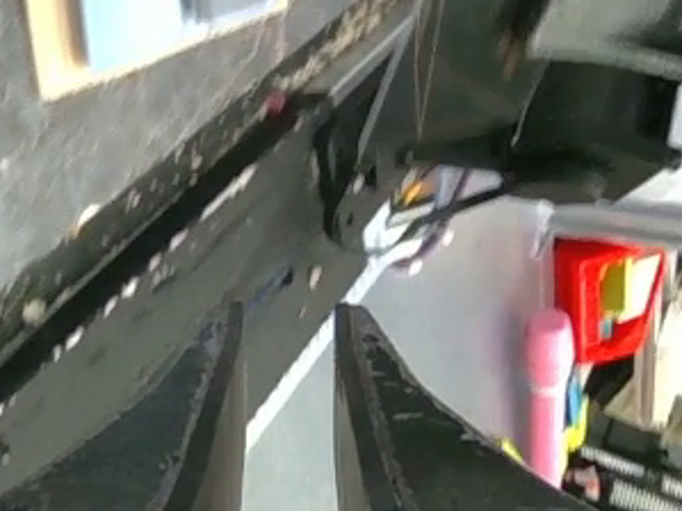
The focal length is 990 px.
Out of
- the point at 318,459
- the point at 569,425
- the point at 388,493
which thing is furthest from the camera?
the point at 569,425

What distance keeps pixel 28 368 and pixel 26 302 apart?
23 millimetres

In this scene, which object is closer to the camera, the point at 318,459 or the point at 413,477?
the point at 413,477

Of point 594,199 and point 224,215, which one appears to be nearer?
point 224,215

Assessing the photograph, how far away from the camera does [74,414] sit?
0.361m

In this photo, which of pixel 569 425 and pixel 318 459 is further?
pixel 569 425

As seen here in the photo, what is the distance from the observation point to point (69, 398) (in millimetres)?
357

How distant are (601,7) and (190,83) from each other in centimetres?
22.3

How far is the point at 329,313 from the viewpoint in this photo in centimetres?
52.7

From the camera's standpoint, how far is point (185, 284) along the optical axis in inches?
16.24

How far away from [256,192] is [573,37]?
0.262 meters

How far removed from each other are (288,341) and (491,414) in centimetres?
38.6

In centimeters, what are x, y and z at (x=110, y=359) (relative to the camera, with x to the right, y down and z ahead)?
(-8.8, 3.9, 37.6)

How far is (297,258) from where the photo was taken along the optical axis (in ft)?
1.601

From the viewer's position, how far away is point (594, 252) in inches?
36.10

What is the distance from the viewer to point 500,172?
0.518 metres

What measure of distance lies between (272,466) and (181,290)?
0.439 feet

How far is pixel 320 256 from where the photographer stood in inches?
20.09

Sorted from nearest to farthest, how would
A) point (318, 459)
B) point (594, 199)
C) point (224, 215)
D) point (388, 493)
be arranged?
point (388, 493) → point (224, 215) → point (594, 199) → point (318, 459)

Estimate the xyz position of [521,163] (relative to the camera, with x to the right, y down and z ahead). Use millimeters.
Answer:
(91, -47, 504)

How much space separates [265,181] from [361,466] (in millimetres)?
371

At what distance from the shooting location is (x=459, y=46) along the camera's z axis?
0.626ft

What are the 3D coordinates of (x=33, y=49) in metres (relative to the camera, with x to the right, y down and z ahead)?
(-0.099, -0.066, 0.311)
